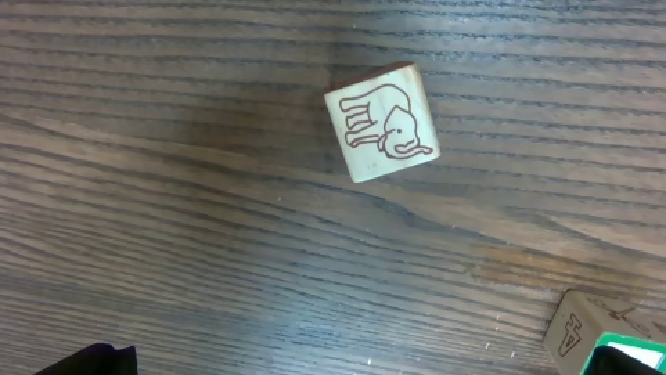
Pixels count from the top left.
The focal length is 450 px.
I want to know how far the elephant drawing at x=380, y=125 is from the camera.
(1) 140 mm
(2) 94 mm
(1)

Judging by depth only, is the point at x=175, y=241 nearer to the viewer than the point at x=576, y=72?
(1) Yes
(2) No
(2)

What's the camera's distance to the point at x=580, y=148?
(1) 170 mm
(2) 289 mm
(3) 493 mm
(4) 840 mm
(1)

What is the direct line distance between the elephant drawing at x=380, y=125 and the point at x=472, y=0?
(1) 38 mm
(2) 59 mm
(2)

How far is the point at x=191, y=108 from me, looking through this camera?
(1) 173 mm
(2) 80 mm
(1)

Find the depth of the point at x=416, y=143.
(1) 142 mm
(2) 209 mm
(1)

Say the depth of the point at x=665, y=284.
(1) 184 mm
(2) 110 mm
(1)

